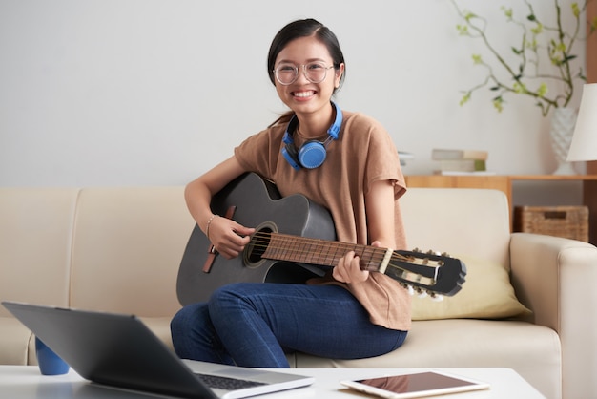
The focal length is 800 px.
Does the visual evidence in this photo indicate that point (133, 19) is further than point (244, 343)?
Yes

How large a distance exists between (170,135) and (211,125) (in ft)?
0.60

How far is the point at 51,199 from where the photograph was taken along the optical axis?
8.96ft

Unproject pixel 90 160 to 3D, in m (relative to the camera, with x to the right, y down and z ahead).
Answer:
(-0.90, -0.17, 3.44)

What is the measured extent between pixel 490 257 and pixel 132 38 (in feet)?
5.91

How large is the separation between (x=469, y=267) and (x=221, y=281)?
0.81 m

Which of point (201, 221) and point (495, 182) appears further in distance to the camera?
point (495, 182)

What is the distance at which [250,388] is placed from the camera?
111 centimetres

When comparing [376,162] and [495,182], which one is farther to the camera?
[495,182]

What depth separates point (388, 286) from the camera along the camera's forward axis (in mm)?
1937

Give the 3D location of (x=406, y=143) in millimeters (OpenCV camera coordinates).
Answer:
(479, -247, 3531)

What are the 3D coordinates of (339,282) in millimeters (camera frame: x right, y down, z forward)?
(100, 203, 1964)

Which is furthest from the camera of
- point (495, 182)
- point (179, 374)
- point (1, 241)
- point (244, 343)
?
point (495, 182)

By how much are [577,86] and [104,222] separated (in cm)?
219

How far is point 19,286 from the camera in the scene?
104 inches

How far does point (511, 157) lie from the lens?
11.7 ft

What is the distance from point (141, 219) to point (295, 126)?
29.7 inches

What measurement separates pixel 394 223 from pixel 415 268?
549 mm

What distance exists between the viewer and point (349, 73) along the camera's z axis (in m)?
3.51

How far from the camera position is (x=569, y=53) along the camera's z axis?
3.58 m

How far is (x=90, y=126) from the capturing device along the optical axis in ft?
11.3

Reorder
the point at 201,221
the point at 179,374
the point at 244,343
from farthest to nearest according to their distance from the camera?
1. the point at 201,221
2. the point at 244,343
3. the point at 179,374

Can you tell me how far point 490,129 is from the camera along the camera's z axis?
3555 millimetres
